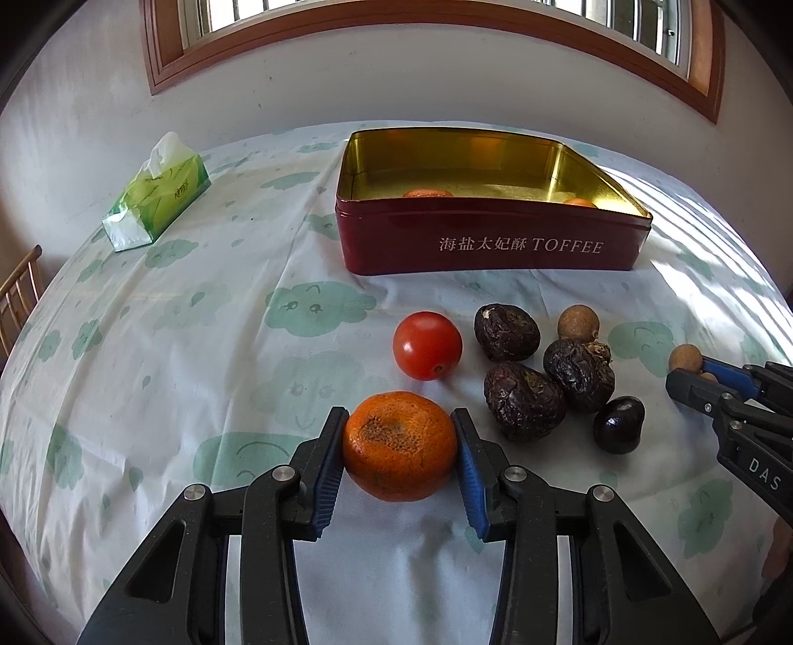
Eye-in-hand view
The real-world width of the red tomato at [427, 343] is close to 3 cm.
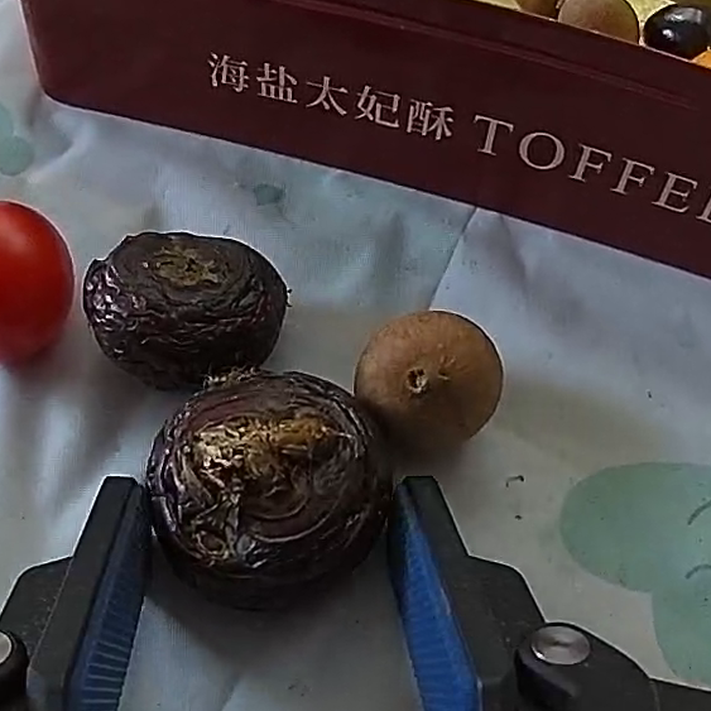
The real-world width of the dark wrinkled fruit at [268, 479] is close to 4 cm.
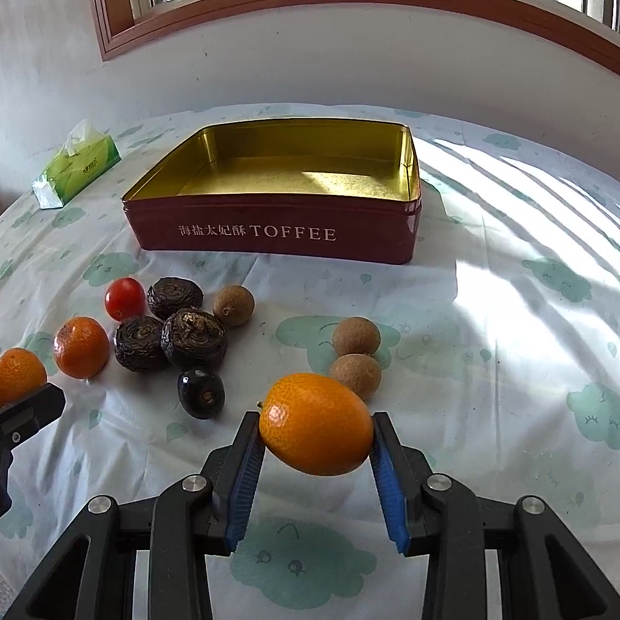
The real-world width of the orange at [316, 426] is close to 4 cm.
